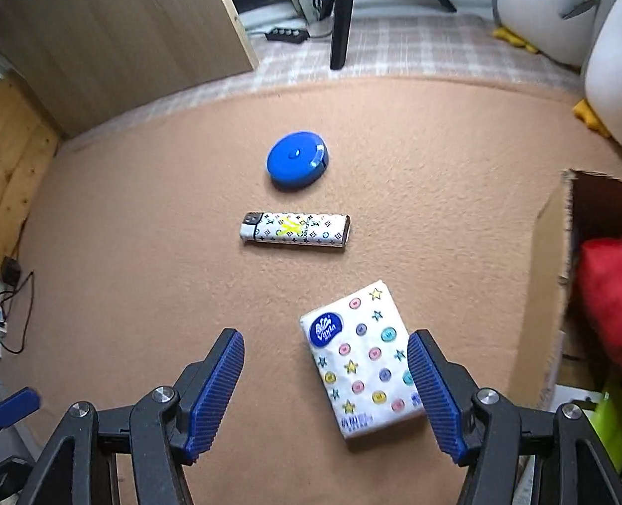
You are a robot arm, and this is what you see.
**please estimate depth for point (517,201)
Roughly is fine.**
18cm

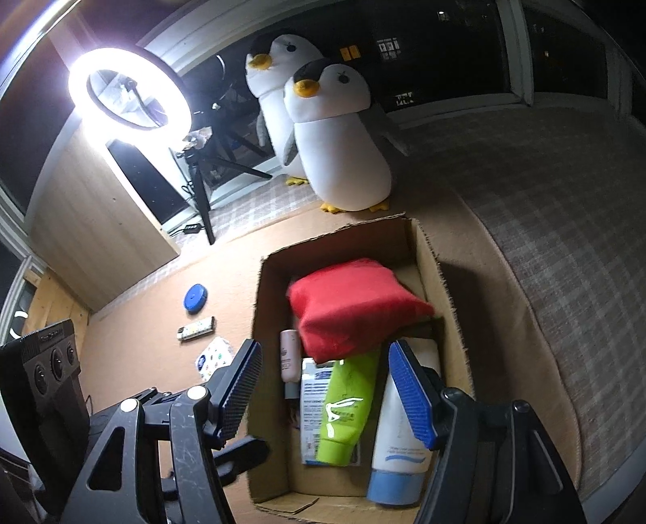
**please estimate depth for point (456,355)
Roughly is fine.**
16cm

